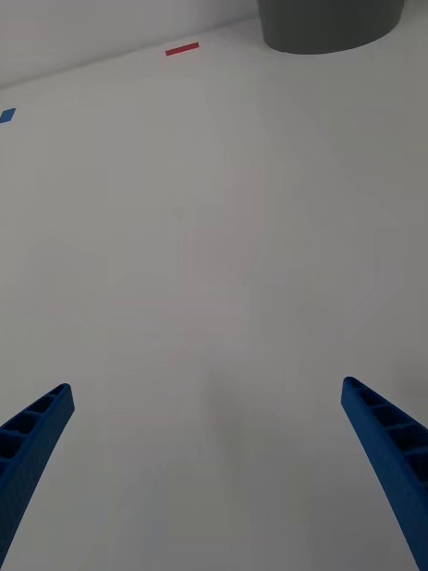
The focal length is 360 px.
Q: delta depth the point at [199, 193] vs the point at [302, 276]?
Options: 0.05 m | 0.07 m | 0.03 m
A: 0.07 m
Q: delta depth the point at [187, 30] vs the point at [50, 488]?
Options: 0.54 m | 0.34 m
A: 0.34 m
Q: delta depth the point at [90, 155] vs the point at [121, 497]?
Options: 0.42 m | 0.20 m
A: 0.20 m
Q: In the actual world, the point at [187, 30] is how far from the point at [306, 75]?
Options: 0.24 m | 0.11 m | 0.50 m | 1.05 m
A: 0.24 m
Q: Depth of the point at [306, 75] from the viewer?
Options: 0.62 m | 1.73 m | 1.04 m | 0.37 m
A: 0.37 m
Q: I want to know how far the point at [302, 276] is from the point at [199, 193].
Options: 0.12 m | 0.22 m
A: 0.12 m
